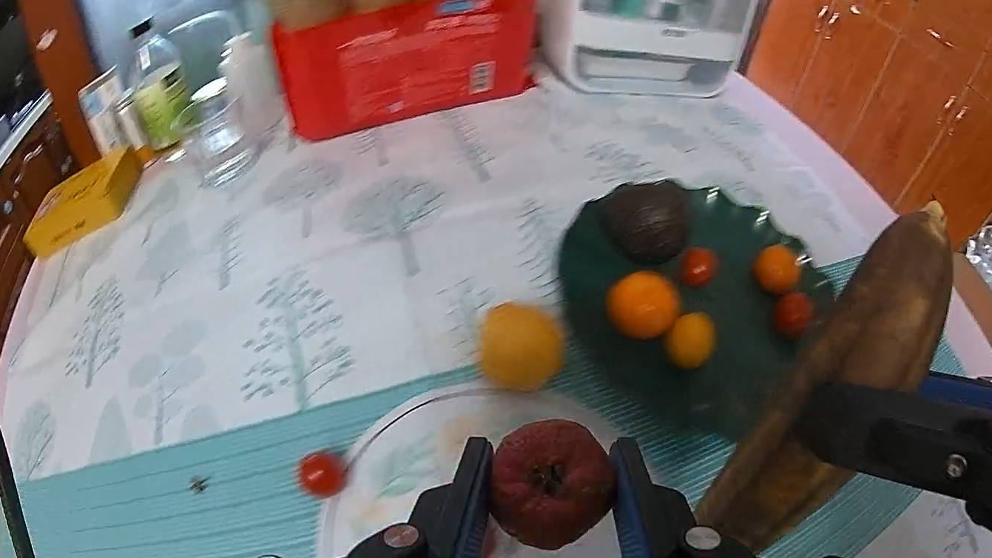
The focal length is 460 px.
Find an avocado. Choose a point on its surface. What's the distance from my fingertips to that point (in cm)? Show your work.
Where the fingertips would meet: at (543, 455), depth ≈ 13.1 cm
Avocado: at (647, 221), depth ≈ 31.4 cm
Forward = object depth − fingertip depth = 31.4 − 13.1 = 18.3 cm
Right of the fingertips ≈ 7.5 cm
Down from the fingertips ≈ -11.8 cm
Total distance = √(forward² + right² + down²) = √(18.3² + 7.5² + (-11.8)²) = 23.0 cm
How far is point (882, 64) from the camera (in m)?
1.192
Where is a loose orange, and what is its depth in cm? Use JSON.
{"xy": [521, 347], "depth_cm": 25.6}
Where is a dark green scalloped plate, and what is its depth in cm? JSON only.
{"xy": [621, 354], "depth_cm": 29.2}
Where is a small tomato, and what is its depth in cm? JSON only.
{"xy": [319, 474], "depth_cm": 22.4}
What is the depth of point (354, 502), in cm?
23.8
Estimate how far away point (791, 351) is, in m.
0.316
